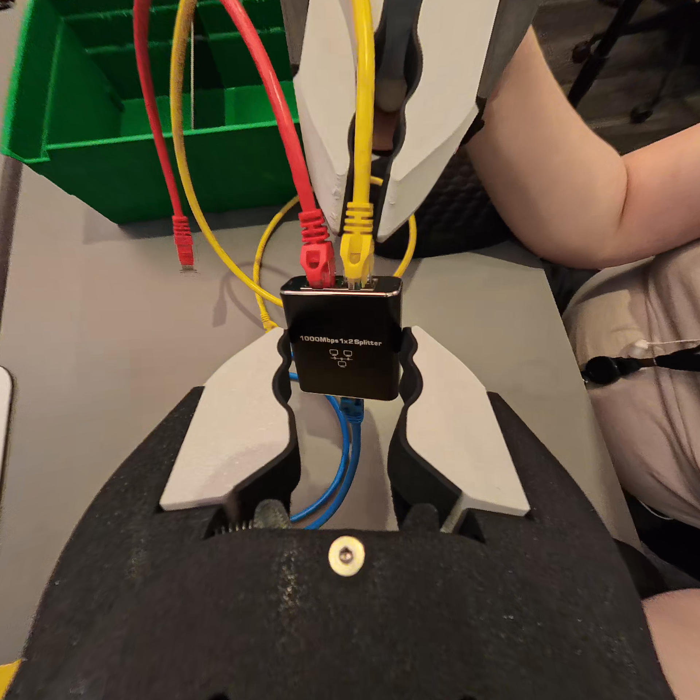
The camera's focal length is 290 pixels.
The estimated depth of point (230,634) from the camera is 41 mm.
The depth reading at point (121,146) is 238 mm.
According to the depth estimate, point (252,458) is 69 mm from the camera.
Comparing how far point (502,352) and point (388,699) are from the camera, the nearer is point (388,699).
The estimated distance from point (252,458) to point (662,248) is 415 mm.
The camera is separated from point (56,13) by 300 mm.
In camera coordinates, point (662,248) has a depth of 288 mm.
